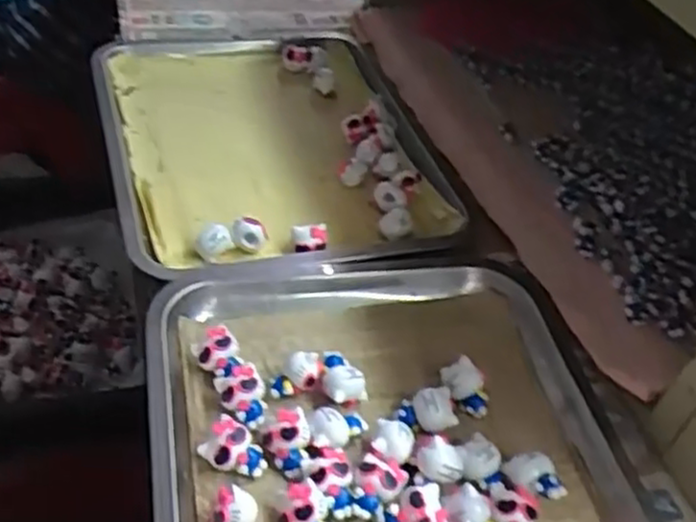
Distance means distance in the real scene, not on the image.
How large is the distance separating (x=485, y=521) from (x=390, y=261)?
0.640 ft

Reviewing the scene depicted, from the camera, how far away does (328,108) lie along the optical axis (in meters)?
0.705

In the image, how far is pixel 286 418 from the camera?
41.4cm

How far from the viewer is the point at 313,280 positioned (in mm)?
508

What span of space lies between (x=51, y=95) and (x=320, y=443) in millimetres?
848

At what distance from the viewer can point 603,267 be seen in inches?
22.10

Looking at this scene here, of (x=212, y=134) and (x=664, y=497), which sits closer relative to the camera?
(x=664, y=497)

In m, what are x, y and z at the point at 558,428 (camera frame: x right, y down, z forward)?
(0.126, 0.101, 0.458)

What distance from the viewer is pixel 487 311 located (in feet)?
1.702

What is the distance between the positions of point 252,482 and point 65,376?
36.5 cm

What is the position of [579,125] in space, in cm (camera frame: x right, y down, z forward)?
(21.5, -12.6, 71.1)

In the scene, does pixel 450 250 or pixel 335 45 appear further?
pixel 335 45

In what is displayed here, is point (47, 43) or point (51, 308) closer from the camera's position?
point (51, 308)

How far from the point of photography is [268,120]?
68.4cm

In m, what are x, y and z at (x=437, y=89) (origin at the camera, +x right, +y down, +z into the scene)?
(0.091, -0.175, 0.774)

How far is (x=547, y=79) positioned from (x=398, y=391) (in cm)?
41.6

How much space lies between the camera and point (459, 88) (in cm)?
74.9

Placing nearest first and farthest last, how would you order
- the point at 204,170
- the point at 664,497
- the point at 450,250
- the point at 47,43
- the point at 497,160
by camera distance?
the point at 664,497 → the point at 450,250 → the point at 204,170 → the point at 497,160 → the point at 47,43

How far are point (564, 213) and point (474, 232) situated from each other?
0.321ft

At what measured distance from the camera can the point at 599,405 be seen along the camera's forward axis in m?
0.493

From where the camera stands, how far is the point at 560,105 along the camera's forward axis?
729 millimetres

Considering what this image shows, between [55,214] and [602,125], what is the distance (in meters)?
0.582

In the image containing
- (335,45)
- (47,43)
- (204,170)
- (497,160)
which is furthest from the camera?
(47,43)
